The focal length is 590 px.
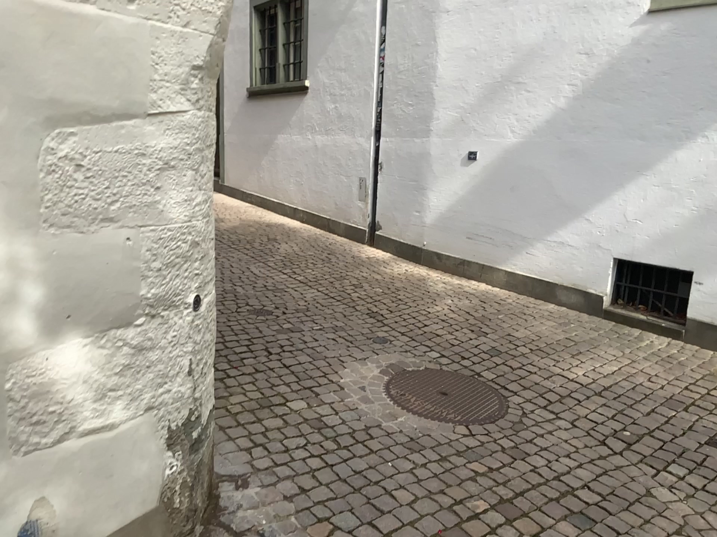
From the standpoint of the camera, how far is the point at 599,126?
4723 mm

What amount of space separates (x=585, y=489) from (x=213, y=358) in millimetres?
1732

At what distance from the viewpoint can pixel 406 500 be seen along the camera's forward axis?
7.93ft

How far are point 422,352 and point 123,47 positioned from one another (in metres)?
2.89

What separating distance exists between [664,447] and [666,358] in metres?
1.18

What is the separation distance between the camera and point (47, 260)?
154 centimetres

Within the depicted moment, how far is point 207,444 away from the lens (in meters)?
2.16

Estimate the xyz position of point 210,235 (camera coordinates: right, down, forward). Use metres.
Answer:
(-0.49, -0.12, 2.06)

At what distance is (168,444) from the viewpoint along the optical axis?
2.02 metres

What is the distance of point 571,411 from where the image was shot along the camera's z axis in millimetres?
3354

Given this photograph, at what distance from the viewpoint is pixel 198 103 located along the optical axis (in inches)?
73.5

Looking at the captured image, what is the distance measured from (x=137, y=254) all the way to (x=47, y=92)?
51 cm

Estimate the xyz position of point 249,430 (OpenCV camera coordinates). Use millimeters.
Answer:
(-493, 773, 2834)

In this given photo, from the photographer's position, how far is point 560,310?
16.0 ft

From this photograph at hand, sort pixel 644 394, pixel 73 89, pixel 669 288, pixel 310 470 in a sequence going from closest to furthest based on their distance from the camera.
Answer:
pixel 73 89
pixel 310 470
pixel 644 394
pixel 669 288

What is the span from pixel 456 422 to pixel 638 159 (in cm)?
269

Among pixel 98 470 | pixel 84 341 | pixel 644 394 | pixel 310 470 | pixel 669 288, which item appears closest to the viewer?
pixel 84 341

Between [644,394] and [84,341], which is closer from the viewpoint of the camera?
[84,341]

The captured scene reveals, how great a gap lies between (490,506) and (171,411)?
1.34 m

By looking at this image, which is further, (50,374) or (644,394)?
(644,394)

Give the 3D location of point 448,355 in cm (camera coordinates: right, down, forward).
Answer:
(65, 58, 402)

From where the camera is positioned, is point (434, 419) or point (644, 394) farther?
point (644, 394)

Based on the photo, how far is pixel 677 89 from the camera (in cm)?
426
